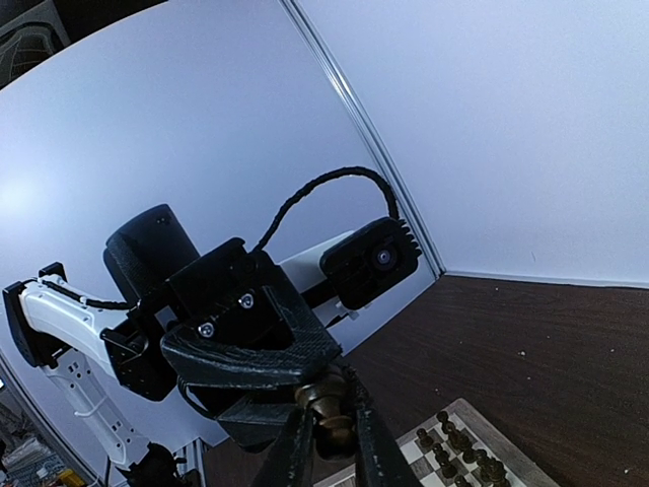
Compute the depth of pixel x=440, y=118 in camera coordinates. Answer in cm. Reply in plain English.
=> About 62.4cm from the camera.
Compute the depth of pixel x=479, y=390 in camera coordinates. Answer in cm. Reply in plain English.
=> About 42.5cm from the camera.
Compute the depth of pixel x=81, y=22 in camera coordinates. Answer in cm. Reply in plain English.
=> About 150.9cm from the camera.
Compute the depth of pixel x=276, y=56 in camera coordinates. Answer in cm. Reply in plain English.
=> About 73.7cm from the camera.
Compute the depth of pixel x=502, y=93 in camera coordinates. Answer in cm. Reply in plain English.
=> About 47.9cm from the camera.
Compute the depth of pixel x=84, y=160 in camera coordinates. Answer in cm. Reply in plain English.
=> About 57.4cm from the camera.
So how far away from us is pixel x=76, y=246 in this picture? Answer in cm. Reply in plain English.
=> Approximately 56.9cm.
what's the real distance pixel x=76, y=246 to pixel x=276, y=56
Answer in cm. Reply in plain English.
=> They're about 61.8cm apart.
